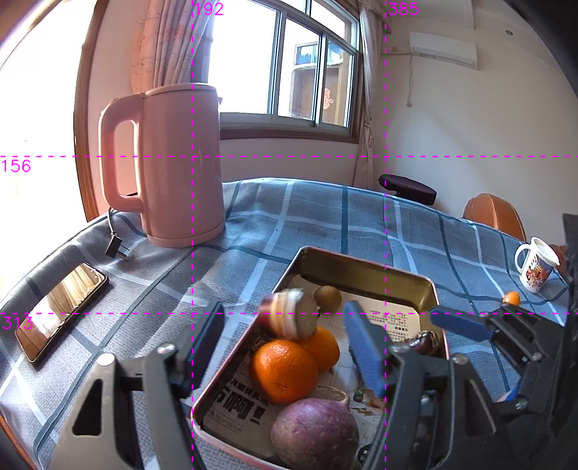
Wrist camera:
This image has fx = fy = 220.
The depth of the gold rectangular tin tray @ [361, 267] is 221 millimeters.
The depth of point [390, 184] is 1815 millimeters.
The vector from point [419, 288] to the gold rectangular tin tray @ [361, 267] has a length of 72 millimeters.
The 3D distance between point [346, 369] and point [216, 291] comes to 151 millimeters.
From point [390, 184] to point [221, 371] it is 2100 millimeters.
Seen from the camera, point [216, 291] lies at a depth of 225 millimeters.
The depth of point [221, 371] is 107 millimeters.
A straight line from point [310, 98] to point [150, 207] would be 1743 millimeters long.
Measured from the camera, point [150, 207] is 270 millimeters away.
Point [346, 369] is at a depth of 156 millimeters.
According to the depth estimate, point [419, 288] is 202 millimeters from the camera.
